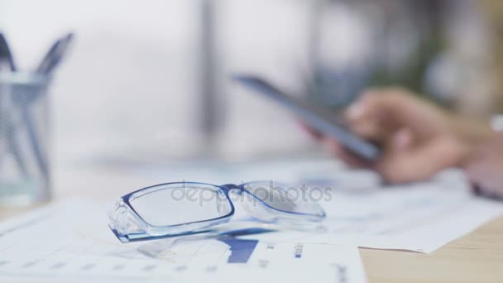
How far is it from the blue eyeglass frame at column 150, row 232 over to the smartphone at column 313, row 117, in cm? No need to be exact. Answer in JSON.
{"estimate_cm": 27}
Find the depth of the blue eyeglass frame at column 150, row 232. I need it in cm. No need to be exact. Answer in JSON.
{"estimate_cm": 42}
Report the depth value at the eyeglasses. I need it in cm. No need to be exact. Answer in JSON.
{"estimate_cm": 45}
